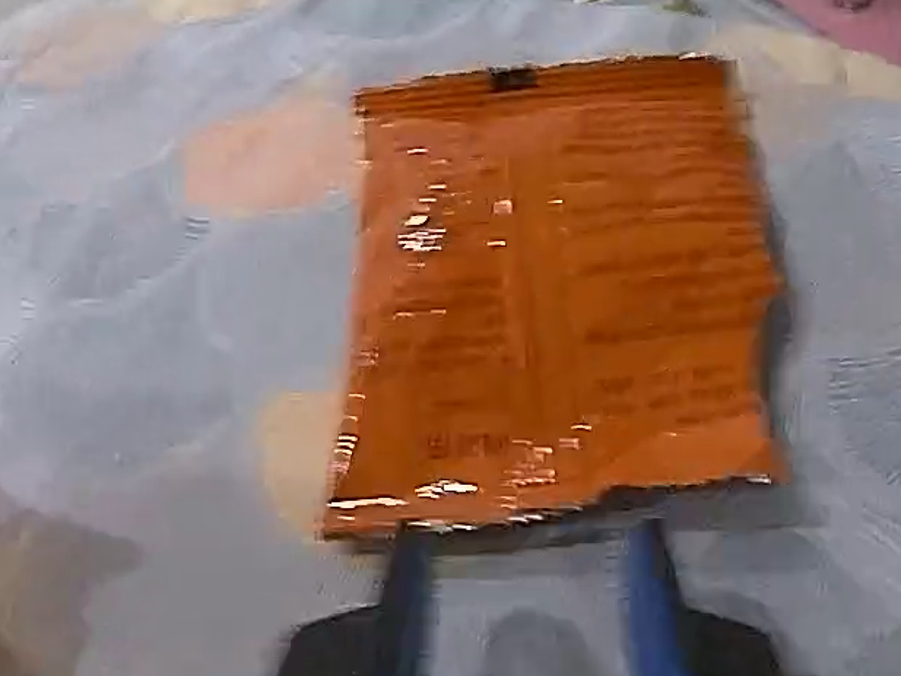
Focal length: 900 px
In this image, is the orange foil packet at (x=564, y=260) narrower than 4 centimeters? No
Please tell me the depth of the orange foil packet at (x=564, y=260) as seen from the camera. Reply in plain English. It's about 16.6 centimeters away.
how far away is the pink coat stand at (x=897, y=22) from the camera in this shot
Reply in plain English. Roughly 137.2 centimeters.
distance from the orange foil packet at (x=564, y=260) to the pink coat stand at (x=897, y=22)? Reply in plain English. Estimated: 144.7 centimeters.
